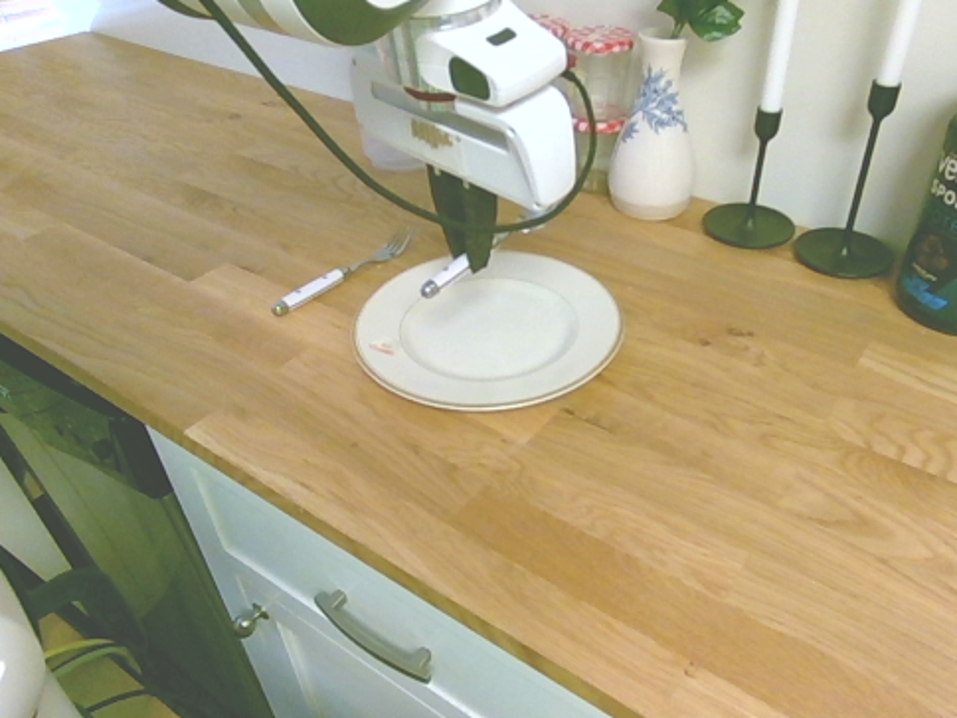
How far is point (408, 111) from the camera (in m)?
0.566
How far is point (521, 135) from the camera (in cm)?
48.1
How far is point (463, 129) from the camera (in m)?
0.531
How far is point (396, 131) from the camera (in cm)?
59.2
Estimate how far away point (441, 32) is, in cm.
46.9
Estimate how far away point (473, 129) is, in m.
0.527
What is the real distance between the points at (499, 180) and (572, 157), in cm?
5.5
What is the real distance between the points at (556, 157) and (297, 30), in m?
0.171
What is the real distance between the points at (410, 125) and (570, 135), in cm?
13.8
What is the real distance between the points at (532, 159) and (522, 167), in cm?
1.8
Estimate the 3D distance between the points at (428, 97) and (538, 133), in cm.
8.7
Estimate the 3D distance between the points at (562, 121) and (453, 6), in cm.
9.3
